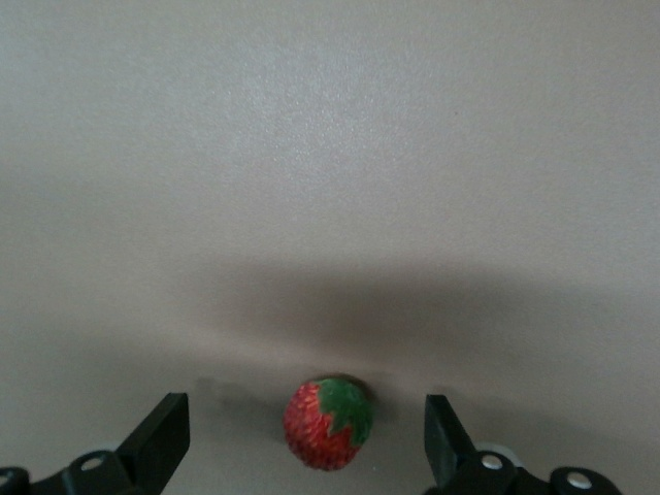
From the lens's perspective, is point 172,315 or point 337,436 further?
point 172,315

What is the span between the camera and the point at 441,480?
123 millimetres

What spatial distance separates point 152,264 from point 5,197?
67 millimetres

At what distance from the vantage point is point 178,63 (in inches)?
5.95

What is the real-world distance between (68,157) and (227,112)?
6.8 centimetres

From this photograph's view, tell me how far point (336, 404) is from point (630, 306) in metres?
0.115

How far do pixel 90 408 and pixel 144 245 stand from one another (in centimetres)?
7.7

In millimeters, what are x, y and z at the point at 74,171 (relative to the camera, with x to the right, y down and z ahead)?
(-104, -32, 159)

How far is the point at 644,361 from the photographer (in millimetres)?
150

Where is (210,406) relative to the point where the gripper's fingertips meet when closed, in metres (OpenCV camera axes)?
(-0.041, 0.002, 0.001)

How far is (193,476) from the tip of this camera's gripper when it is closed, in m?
0.061

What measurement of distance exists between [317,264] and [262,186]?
3.7cm

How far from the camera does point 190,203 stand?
0.157 m

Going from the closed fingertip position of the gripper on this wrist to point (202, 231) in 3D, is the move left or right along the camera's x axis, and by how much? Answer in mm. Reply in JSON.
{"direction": "left", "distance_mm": 41}

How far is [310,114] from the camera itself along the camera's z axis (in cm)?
14.9

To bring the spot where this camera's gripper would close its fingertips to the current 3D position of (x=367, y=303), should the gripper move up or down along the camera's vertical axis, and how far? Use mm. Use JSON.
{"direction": "up", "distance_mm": 42}

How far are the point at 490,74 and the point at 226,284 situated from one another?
0.414ft

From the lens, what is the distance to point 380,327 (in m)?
0.156

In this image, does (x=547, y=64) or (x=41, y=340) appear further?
(x=41, y=340)

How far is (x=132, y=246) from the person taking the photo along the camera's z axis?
0.161 m

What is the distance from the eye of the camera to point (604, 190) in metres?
0.144

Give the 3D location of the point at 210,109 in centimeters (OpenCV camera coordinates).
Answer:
(-4.7, -5.4, 15.2)

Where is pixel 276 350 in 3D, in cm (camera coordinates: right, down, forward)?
(-2.3, 3.9, 16.1)

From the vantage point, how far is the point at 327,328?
0.158 meters

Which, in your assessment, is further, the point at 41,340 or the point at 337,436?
the point at 41,340
